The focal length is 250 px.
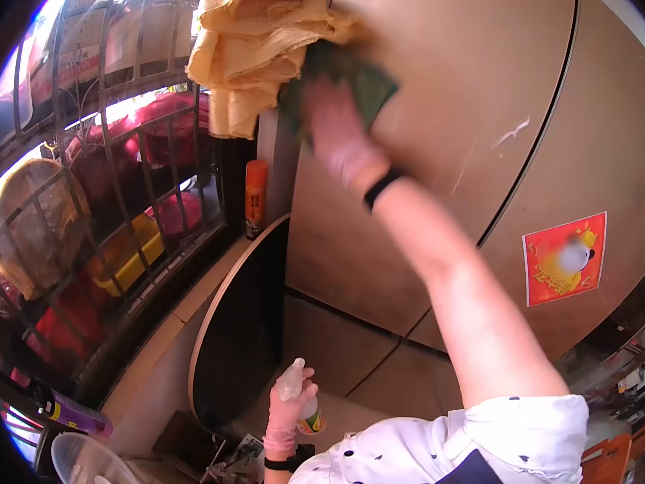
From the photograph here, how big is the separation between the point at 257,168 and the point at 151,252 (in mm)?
409

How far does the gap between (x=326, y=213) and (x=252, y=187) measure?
0.283m

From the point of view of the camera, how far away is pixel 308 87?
36.0cm

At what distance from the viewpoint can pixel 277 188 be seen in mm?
770

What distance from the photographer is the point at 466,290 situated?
22.1cm

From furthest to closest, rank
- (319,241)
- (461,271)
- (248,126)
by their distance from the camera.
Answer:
(319,241) → (248,126) → (461,271)

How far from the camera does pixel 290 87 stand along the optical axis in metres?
0.379

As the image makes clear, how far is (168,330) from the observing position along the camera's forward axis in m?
0.534

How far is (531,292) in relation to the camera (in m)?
0.396

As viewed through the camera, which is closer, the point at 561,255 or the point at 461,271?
the point at 461,271

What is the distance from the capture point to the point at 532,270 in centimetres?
37.2

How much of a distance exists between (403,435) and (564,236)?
0.441m

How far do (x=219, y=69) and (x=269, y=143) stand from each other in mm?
463

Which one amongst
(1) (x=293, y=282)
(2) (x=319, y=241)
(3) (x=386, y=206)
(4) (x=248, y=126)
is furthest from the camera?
(1) (x=293, y=282)

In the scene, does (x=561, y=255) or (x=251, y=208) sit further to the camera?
(x=251, y=208)

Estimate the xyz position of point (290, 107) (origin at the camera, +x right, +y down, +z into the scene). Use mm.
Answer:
(-61, -238, 393)

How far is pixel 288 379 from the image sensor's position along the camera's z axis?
0.400 meters

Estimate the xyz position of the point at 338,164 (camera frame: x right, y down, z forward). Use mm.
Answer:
(23, -112, 348)

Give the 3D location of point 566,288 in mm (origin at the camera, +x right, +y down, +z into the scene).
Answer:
(536, 101, 342)

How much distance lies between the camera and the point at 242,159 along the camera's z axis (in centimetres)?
68.9

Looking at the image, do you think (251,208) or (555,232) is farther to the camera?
(251,208)

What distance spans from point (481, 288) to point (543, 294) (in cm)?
37.6

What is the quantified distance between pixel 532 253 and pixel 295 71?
0.507 m
